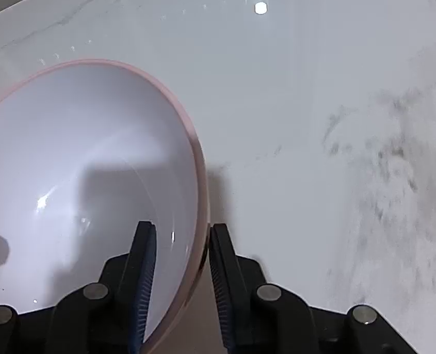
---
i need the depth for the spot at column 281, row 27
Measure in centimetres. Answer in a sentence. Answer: I'd say 25.1 cm.
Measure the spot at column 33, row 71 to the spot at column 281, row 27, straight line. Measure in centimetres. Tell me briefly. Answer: Just about 26.2 cm.
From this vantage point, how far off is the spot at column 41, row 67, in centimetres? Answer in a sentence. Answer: I'd say 28.9 cm.
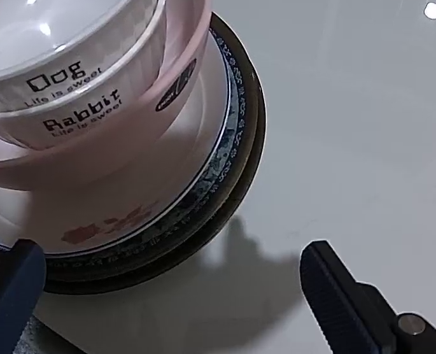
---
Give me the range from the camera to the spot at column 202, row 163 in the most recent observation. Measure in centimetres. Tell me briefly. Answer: Around 17.6 cm.
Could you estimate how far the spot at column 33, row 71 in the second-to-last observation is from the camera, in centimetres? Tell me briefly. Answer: Roughly 29.0 cm.
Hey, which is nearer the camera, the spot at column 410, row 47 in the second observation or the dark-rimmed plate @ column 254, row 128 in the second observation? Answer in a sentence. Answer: The dark-rimmed plate @ column 254, row 128 in the second observation is nearer the lens.
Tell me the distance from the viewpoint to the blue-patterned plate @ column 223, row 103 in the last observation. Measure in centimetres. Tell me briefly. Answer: 18.6 cm from the camera.
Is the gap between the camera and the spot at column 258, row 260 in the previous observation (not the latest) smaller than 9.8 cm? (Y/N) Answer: N
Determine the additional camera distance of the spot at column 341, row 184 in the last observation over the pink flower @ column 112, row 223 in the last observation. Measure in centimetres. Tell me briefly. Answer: Approximately 3.6 cm.
